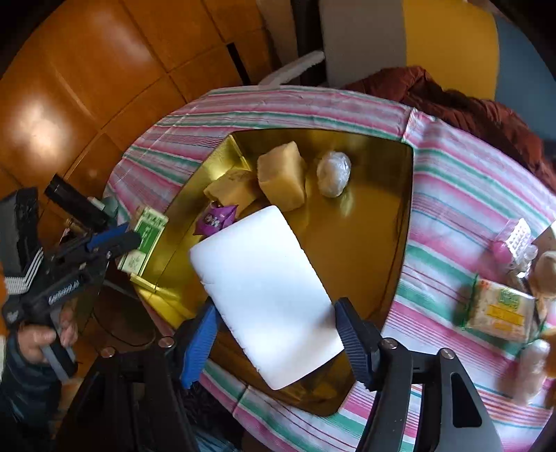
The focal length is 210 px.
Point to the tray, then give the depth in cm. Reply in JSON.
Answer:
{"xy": [410, 209], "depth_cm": 15.6}

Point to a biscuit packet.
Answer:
(500, 309)

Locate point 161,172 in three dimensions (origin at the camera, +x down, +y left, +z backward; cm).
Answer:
(-16.8, 27.4, -43.6)

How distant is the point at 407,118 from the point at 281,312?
395 mm

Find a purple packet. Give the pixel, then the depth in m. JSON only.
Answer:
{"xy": [215, 219], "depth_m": 0.247}

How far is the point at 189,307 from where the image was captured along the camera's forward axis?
0.244 metres

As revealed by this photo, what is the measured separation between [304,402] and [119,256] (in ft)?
0.669

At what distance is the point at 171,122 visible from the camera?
0.621 m

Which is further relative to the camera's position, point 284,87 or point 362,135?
point 284,87

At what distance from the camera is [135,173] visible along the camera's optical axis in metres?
0.506

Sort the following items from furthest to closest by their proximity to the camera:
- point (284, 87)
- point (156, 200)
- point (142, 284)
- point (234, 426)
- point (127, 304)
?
point (127, 304)
point (284, 87)
point (156, 200)
point (142, 284)
point (234, 426)

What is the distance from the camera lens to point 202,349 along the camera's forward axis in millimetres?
83

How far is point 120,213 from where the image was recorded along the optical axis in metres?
0.416

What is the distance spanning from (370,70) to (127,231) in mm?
990

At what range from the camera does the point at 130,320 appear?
2.972 ft

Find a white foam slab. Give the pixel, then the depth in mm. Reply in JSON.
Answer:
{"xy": [264, 289], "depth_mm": 108}

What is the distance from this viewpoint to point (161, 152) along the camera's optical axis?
50.1cm

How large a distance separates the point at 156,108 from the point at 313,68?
75.5 cm

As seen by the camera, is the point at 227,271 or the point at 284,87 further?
the point at 284,87

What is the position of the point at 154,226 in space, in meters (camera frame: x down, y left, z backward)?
(-0.018, 0.126, -0.195)

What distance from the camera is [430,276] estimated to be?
0.565ft
